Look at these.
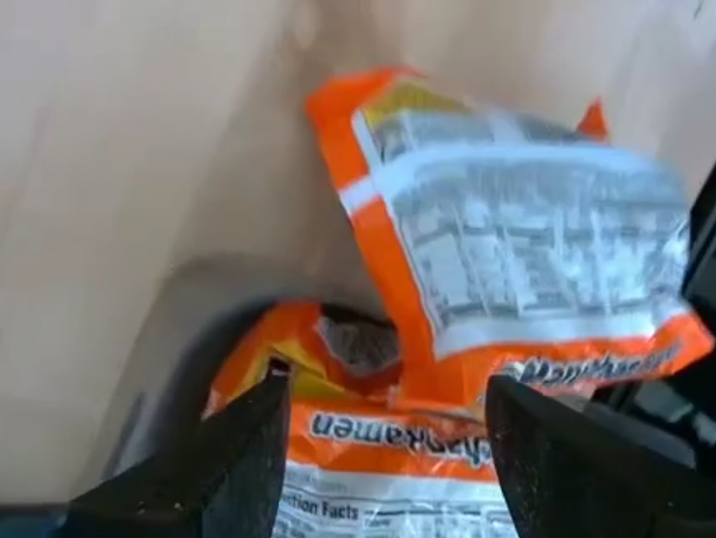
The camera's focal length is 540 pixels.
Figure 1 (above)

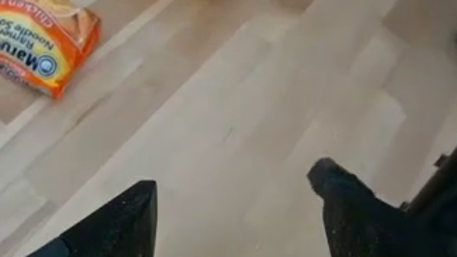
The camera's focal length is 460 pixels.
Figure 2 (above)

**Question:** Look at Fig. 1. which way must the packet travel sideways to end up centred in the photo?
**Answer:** left

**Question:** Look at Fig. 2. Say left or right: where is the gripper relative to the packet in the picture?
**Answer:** right

